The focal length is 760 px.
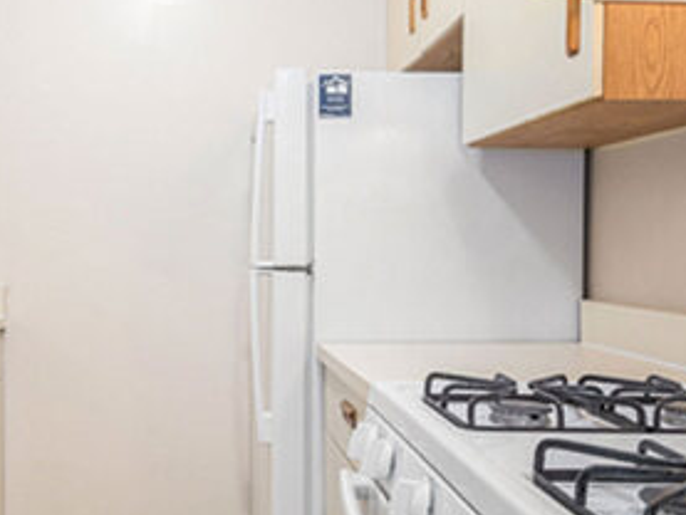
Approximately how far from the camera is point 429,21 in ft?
7.05

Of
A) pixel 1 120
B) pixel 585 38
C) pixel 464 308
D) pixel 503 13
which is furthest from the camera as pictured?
pixel 1 120

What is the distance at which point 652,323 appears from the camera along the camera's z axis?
1.80m

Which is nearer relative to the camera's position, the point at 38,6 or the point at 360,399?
the point at 360,399

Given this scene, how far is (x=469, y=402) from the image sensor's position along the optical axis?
1.10 m

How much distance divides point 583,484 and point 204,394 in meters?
1.95

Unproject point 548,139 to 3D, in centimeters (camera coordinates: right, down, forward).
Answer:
(44, -27, 188)

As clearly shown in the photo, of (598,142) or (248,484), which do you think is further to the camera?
(248,484)

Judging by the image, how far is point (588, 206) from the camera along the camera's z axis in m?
2.11

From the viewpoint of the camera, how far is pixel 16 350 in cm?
241

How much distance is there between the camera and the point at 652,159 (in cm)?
186

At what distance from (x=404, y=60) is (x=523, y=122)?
0.88m

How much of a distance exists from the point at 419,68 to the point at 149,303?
3.73 ft

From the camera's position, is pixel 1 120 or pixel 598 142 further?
pixel 1 120

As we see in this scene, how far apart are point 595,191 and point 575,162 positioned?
0.09 metres

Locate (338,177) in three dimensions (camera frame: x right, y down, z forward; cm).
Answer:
(-2, -20, 190)

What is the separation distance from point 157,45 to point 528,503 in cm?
211

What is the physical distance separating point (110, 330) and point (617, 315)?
4.87ft

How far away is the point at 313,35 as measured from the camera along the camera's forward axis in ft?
8.44

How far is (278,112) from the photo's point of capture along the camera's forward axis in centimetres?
189

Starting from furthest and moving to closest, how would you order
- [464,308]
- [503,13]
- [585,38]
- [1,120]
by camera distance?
[1,120] → [464,308] → [503,13] → [585,38]

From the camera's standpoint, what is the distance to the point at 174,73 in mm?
2480

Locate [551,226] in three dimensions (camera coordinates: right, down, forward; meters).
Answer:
(0.48, -0.08, 2.04)
